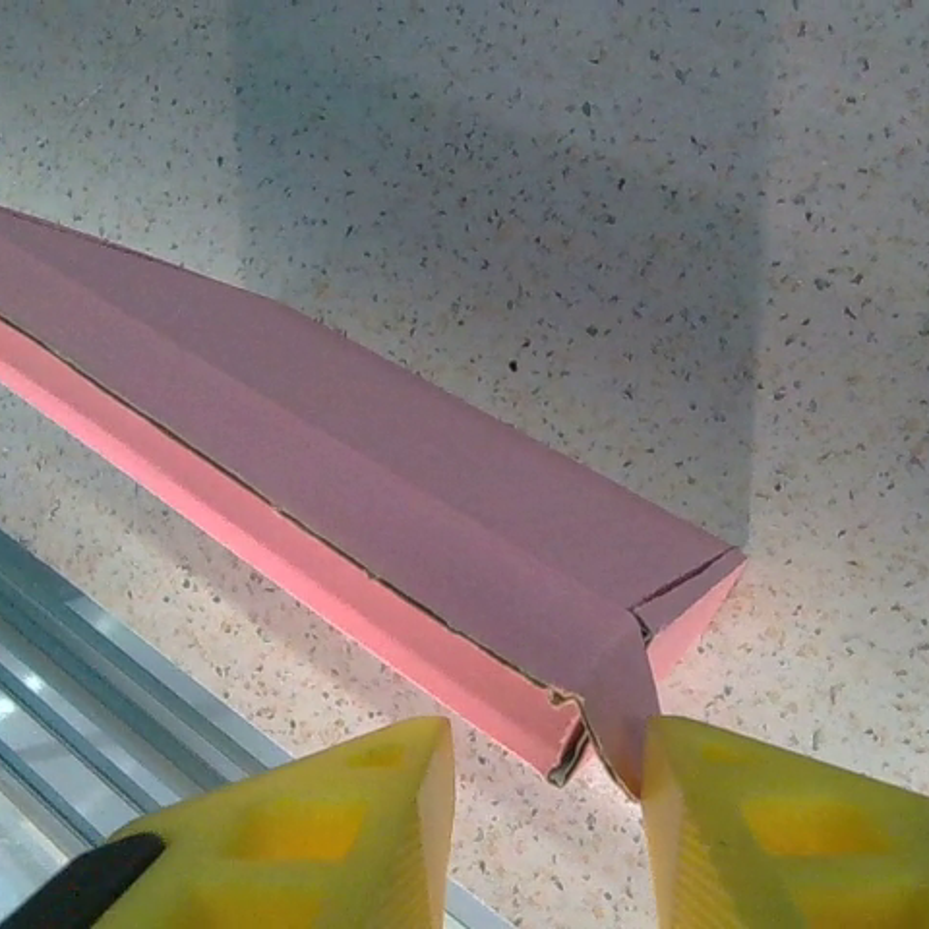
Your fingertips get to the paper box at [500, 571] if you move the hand six millimetres to the left, fourteen millimetres up and nineteen millimetres forward.
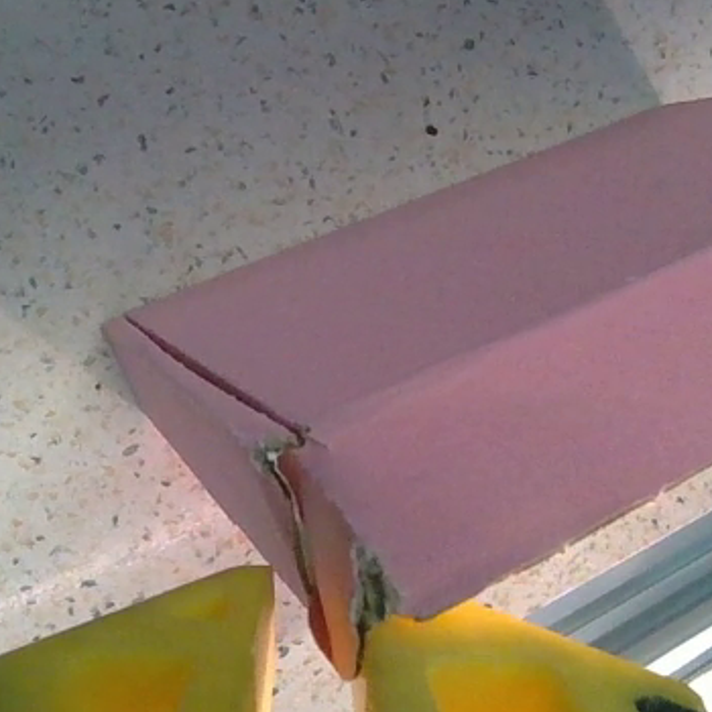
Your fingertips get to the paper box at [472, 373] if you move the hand twenty millimetres to the right, twenty-three millimetres up and seventeen millimetres forward.
